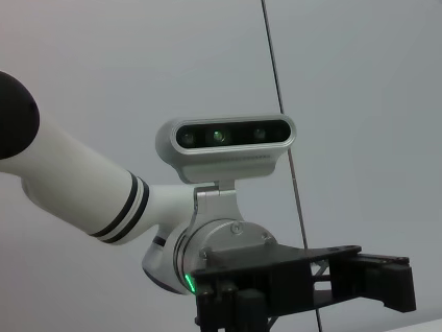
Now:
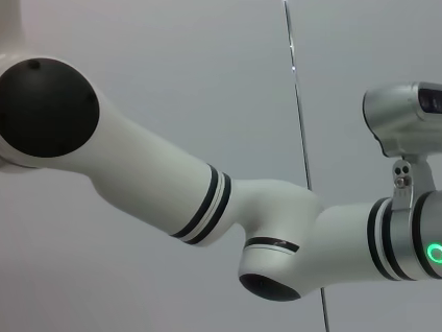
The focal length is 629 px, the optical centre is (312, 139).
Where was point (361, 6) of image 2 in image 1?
out of view
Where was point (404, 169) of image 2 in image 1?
moved
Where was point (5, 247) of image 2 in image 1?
out of view
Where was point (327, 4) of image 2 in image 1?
out of view
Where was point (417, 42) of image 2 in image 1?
[388, 2]
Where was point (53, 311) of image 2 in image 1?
[49, 280]
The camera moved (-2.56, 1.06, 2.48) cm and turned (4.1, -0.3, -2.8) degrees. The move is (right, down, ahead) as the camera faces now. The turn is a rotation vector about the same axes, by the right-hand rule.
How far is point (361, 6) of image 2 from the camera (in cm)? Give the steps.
In image 1: out of view, so can't triangulate
Depth by eye ≈ 84.5 cm
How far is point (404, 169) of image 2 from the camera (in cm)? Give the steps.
In image 1: it moved, so can't triangulate
Depth by eye ≈ 45.5 cm
